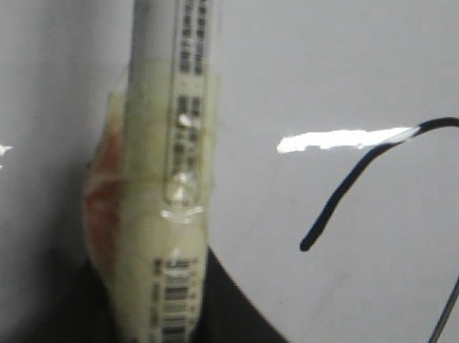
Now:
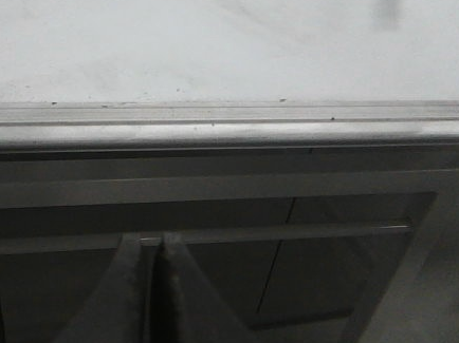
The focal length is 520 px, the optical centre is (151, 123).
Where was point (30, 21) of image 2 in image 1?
out of view
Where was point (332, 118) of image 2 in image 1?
out of view
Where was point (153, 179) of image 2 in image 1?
out of view
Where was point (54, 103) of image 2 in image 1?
out of view
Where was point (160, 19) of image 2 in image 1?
out of view
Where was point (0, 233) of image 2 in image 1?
out of view
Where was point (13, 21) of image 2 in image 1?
out of view
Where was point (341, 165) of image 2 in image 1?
out of view
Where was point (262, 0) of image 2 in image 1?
out of view
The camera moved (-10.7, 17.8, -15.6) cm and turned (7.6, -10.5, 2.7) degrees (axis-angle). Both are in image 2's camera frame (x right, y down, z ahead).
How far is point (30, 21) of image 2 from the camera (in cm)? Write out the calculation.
Match in image 1: out of view, so can't triangulate
Estimated depth ≈ 24.1 cm
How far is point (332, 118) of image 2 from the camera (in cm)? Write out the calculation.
Match in image 1: out of view, so can't triangulate
Estimated depth ≈ 25.8 cm
